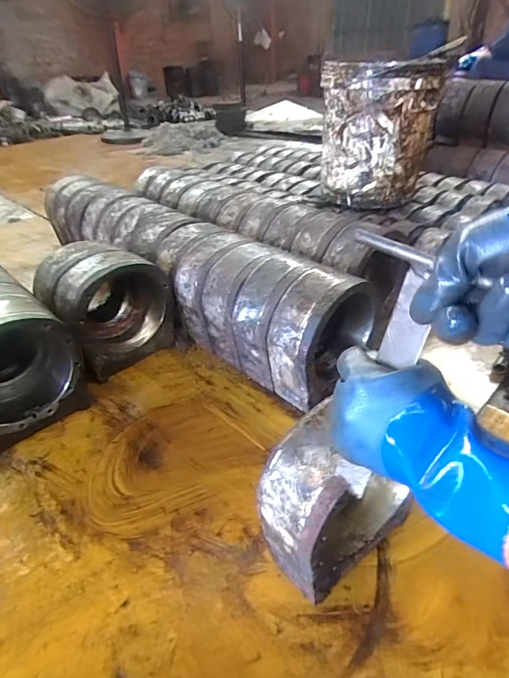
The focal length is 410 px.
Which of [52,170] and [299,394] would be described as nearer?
[299,394]

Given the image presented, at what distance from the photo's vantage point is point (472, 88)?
1551mm

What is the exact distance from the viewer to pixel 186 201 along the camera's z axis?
1216 mm

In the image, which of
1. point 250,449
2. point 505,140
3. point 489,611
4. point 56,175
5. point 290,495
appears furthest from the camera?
point 56,175

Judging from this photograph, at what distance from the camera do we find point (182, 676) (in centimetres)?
46.4

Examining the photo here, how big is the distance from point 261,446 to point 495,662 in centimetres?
40.9

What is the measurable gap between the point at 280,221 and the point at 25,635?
89.2 centimetres

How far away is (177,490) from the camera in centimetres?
66.2

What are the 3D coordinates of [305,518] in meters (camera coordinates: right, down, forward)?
(0.052, 0.185, 0.427)

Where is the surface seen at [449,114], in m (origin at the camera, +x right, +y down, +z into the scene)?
(0.756, -0.870, 1.608)

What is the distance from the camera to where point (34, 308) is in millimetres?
697

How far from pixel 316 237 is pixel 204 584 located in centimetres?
70.9

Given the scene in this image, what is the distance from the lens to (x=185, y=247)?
909mm

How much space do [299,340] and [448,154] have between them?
137.1cm

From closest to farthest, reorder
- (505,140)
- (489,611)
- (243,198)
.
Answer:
(489,611) → (243,198) → (505,140)

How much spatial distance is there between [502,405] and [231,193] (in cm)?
87.7

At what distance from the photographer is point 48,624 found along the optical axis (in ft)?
1.655

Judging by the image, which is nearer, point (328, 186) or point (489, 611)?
point (489, 611)

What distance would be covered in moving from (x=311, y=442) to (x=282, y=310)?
31.8 centimetres

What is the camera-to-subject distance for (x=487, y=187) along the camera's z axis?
131.9cm

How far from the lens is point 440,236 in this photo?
1016mm

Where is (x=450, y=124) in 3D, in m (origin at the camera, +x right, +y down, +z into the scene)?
(0.769, -0.843, 1.625)
